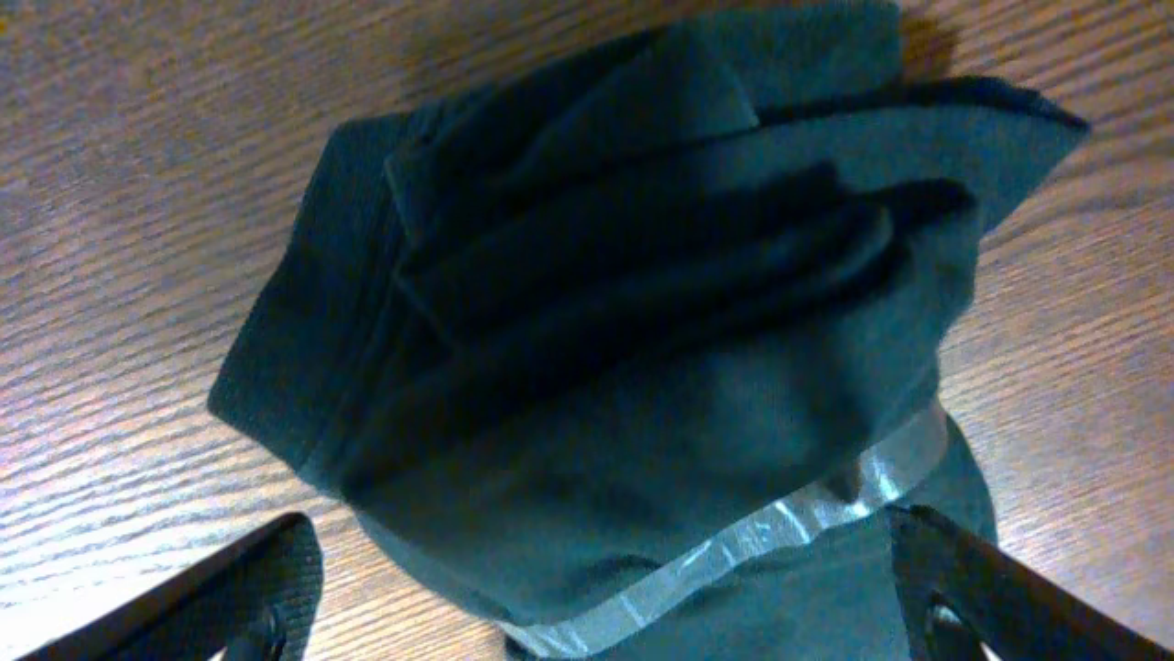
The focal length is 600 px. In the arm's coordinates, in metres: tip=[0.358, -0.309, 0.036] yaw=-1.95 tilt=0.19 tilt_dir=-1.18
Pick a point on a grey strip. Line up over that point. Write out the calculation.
Grey strip: at (894, 465)
Where the gripper would land: (580, 547)
Error right in the image ≈ 0.056 m
Error up in the image ≈ 0.007 m
Image right, in the arm's axes = (cos(yaw), sin(yaw)) = (cos(-1.95), sin(-1.95)) = (-0.370, -0.929)
Image up, in the arm's axes = (-sin(yaw), cos(yaw)) = (0.929, -0.370)
Move = error right × image right + error up × image up = 0.056 × (-0.370, -0.929) + 0.007 × (0.929, -0.370) = (-0.014, -0.055) m
Target = tip + move = (0.358, -0.309) + (-0.014, -0.055) = (0.344, -0.364) m
Length of the move = √((-0.014)² + (-0.055)²) = 0.057 m
Lined up before the move (within 0.02 m)? 0.057 ≥ 0.02, so no
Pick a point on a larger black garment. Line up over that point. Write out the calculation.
Larger black garment: at (613, 300)
Where the gripper would land: (580, 547)
Error right in the image ≈ 0.005 m
Error up in the image ≈ 0.039 m
Image right, in the arm's axes = (cos(yaw), sin(yaw)) = (cos(-1.95), sin(-1.95)) = (-0.370, -0.929)
Image up, in the arm's axes = (-sin(yaw), cos(yaw)) = (0.929, -0.370)
Move = error right × image right + error up × image up = 0.005 × (-0.370, -0.929) + 0.039 × (0.929, -0.370) = (0.034, -0.019) m
Target = tip + move = (0.358, -0.309) + (0.034, -0.019) = (0.392, -0.328) m
Length of the move = √(0.034² + (-0.019)²) = 0.039 m
Lined up before the move (within 0.02 m)? 0.039 ≥ 0.02, so no
